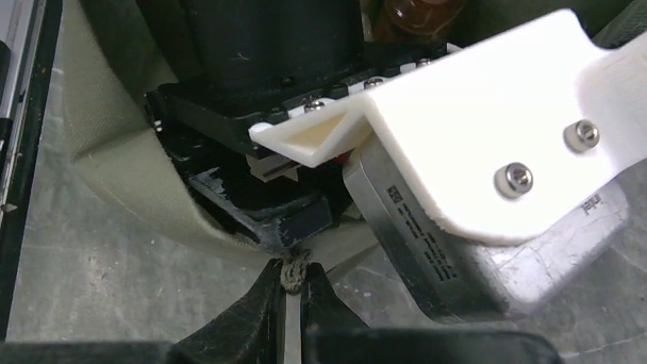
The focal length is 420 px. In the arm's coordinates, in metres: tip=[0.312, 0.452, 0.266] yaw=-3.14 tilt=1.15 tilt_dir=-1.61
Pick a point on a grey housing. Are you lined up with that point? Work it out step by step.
Grey housing: pixel (434, 253)
Where the gripper would land if lowered vertically: (282, 308)
Error right in the image: about 0.021 m
Error up in the image: about -0.008 m, ignoring height (the point only appears above the landing spot because of the viewpoint)
Image right, in the arm's axes = (cos(yaw), sin(yaw)) = (cos(-3.14), sin(-3.14)) = (-1.000, -0.002)
Image up, in the arm's axes = (-sin(yaw), cos(yaw)) = (0.002, -1.000)
Move = error right * image right + error up * image up = 0.021 * (-1.000, -0.002) + (-0.008) * (0.002, -1.000) = (-0.021, 0.008) m
Target = tip + move = (0.312, 0.452) + (-0.021, 0.008) = (0.291, 0.460) m
Distance to move = sqrt((-0.021)^2 + 0.008^2) = 0.022 m
Lined up (within 0.02 m)? 0.022 >= 0.02, so no
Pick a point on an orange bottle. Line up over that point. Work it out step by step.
Orange bottle: pixel (426, 3)
Where the gripper would land if lowered vertically: (282, 308)
Error right in the image: about 0.087 m
Error up in the image: about 0.195 m
Image right, in the arm's axes = (cos(yaw), sin(yaw)) = (cos(-3.14), sin(-3.14)) = (-1.000, -0.002)
Image up, in the arm's axes = (-sin(yaw), cos(yaw)) = (0.002, -1.000)
Move = error right * image right + error up * image up = 0.087 * (-1.000, -0.002) + 0.195 * (0.002, -1.000) = (-0.087, -0.195) m
Target = tip + move = (0.312, 0.452) + (-0.087, -0.195) = (0.225, 0.257) m
Distance to move = sqrt((-0.087)^2 + (-0.195)^2) = 0.214 m
Lined up already (within 0.02 m)? 0.214 >= 0.02, so no
